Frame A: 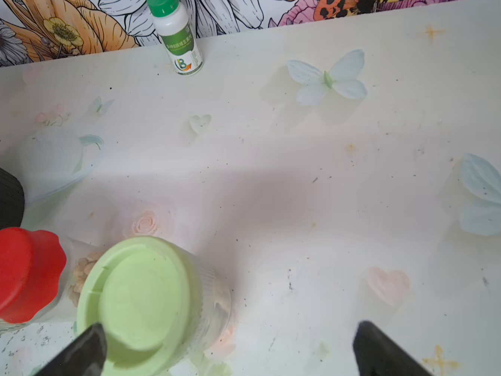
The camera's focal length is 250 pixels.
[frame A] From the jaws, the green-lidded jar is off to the left as seen in the photo.
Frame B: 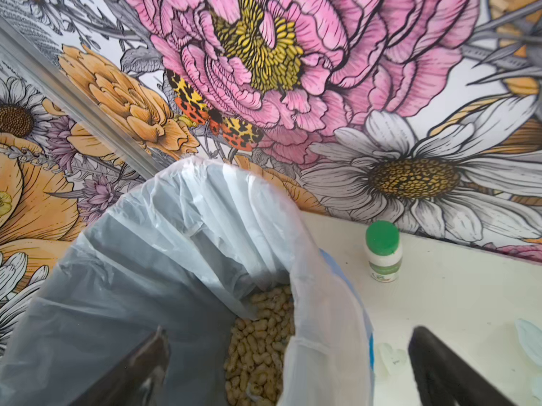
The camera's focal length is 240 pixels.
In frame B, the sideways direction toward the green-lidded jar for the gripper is right.
